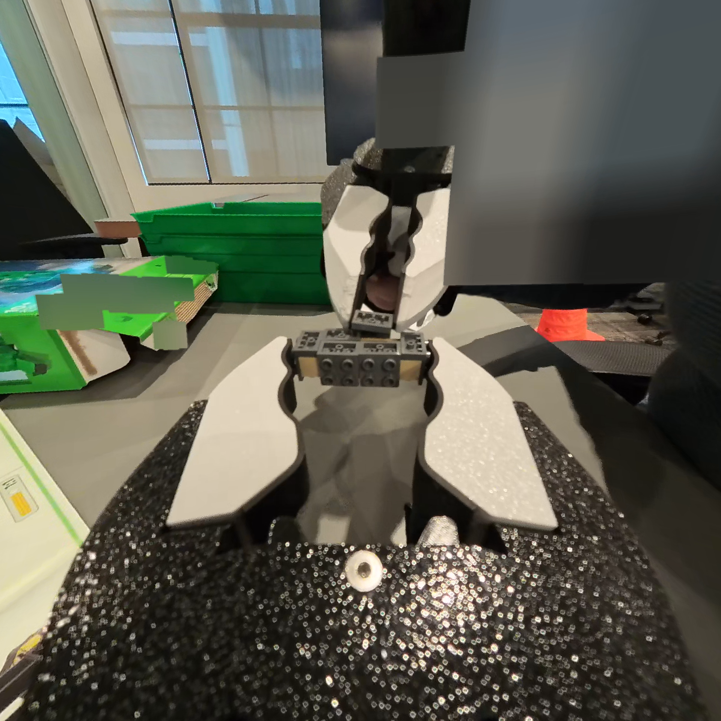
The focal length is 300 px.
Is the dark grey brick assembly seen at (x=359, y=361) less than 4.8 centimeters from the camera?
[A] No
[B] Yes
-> A
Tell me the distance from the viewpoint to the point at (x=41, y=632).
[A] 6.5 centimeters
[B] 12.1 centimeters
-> B
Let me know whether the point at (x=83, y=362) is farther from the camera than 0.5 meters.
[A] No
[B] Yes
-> A
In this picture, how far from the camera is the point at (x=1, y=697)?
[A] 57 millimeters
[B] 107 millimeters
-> B
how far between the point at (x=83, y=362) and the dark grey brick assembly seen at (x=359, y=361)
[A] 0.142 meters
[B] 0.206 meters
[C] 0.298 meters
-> C
